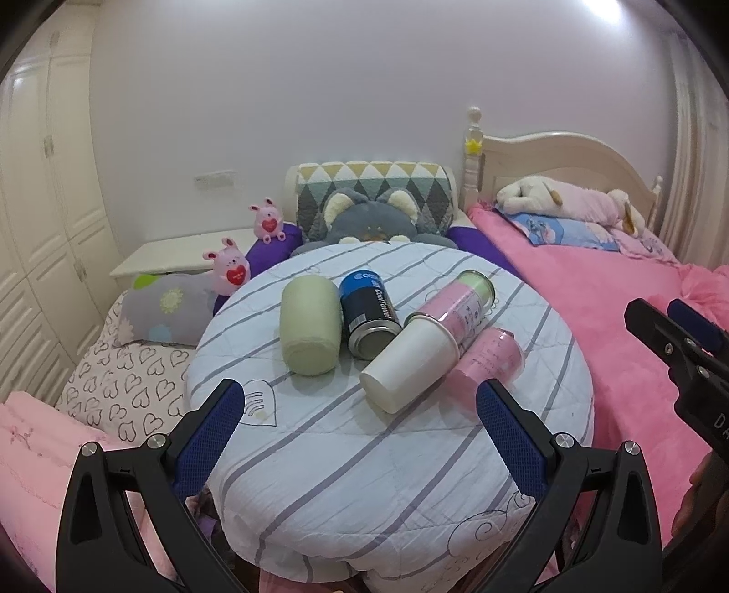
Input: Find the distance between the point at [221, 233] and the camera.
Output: Around 1385 millimeters
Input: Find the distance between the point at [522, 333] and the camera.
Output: Around 350 millimeters
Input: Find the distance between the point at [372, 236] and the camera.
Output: Around 1008 millimeters
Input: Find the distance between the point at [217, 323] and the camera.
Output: Around 385 millimeters
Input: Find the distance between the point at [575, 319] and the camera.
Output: Around 593 millimeters
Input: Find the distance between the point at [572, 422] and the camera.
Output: Around 222 millimeters
